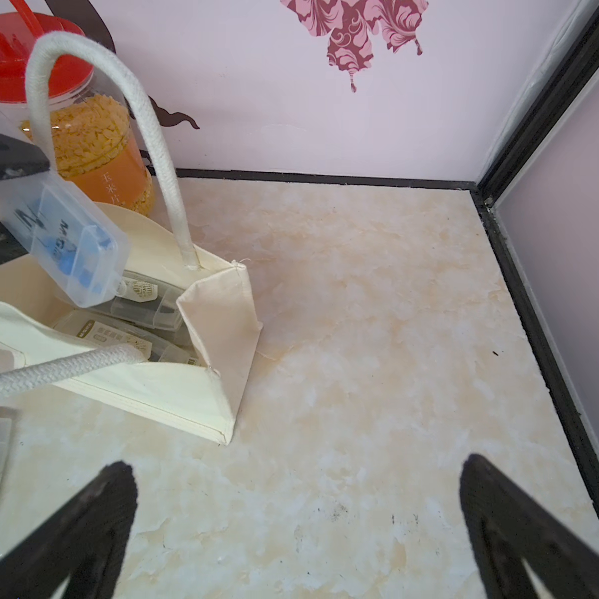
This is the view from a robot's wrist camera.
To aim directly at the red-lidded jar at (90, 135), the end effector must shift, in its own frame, up.
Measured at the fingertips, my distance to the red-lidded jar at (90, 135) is 38.2cm.
